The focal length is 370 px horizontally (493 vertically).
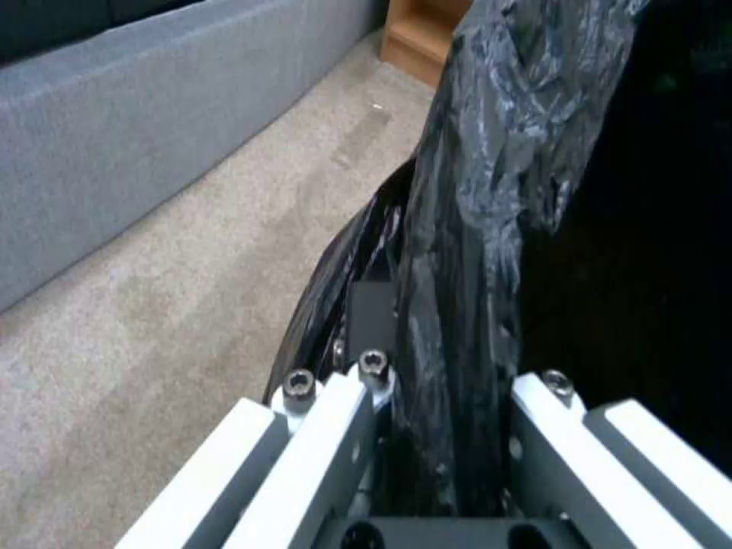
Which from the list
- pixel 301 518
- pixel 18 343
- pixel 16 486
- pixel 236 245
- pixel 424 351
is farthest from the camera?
pixel 236 245

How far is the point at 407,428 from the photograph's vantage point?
0.09 meters

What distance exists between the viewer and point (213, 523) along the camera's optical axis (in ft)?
0.21

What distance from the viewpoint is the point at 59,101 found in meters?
0.36

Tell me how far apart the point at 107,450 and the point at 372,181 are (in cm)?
49.9

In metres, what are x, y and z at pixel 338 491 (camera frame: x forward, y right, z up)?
(0.078, -0.006, -0.035)

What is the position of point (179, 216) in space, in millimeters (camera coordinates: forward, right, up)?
(532, -271, 61)

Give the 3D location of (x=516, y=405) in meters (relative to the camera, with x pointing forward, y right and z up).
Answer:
(0.084, 0.034, -0.023)

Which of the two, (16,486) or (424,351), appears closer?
(424,351)

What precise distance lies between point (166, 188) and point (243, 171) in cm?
12.7

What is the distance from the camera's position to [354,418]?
3.33 inches

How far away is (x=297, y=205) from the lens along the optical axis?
60.5 centimetres

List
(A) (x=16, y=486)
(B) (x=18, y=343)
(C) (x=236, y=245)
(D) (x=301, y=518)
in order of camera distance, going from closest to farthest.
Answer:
(D) (x=301, y=518) → (A) (x=16, y=486) → (B) (x=18, y=343) → (C) (x=236, y=245)

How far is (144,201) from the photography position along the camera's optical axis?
1.639ft

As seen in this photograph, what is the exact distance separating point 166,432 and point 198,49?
36.7cm

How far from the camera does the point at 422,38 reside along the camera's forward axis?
95.5 centimetres

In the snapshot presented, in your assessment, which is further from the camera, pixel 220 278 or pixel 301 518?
pixel 220 278

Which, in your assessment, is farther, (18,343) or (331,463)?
(18,343)

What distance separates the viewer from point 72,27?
0.38 m

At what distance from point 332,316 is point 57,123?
402 millimetres

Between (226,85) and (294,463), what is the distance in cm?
57.9

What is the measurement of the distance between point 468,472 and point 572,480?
0.02 metres

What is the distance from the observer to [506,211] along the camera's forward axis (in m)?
0.09
